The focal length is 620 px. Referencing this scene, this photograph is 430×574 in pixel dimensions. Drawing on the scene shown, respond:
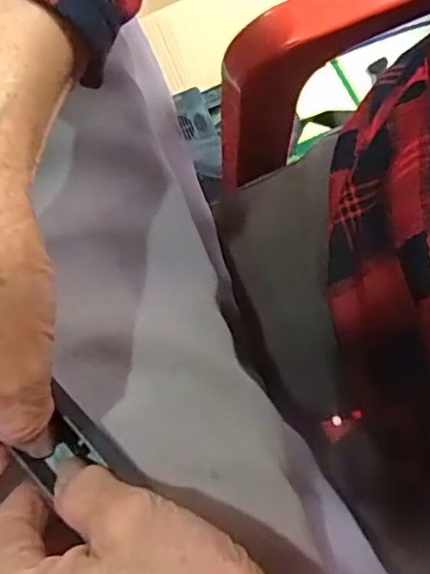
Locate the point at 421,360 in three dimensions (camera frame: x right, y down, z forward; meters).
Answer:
(0.095, 0.033, 0.288)

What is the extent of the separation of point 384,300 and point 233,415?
9.9cm

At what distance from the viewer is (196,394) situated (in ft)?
0.881

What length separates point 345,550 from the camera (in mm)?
290

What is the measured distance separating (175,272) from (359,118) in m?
0.184

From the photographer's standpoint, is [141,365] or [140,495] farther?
[141,365]

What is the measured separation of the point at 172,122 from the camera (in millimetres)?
413

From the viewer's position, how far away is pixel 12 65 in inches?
7.25

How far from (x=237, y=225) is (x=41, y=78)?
22.5cm

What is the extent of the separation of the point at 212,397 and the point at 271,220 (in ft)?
0.554

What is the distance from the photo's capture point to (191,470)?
260 mm

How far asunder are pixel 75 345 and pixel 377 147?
0.191 meters

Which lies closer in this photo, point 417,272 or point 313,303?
point 417,272

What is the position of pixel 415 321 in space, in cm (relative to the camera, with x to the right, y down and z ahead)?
(9.3, 1.5, 29.0)

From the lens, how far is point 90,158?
29.8 cm

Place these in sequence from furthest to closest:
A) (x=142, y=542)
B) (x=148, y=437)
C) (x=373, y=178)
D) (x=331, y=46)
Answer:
1. (x=331, y=46)
2. (x=373, y=178)
3. (x=148, y=437)
4. (x=142, y=542)

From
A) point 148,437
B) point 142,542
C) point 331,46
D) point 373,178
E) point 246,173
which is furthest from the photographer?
point 246,173

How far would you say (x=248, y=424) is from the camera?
26.8cm

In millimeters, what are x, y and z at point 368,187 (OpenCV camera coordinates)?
(83, -54, 333)

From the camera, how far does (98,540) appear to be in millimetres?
196

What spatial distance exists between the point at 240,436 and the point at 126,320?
70mm

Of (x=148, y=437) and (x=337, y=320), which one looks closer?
(x=148, y=437)

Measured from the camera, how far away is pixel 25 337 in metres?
0.200
